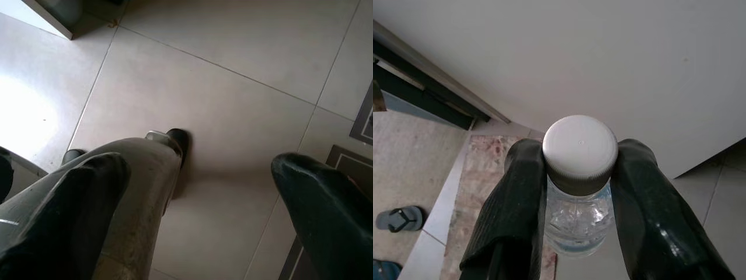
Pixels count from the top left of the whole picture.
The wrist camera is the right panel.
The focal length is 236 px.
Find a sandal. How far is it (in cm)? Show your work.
Position in the image: (399, 218)
Edge pixels: (400, 207), (402, 230)
Span in pixels = √((402 - 400)² + (230 - 207)²) = 23 px
Actual span ≈ 8.9 cm
Distance from the camera = focal length × actual span / span in pixels = 236 × 8.9 / 23 = 91.3 cm
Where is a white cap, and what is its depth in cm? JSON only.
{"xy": [580, 146], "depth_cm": 8.3}
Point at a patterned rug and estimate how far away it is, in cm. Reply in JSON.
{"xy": [483, 174], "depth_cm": 88.7}
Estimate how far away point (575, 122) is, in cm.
9.0
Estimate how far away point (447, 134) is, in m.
1.018
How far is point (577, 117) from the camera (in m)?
0.091
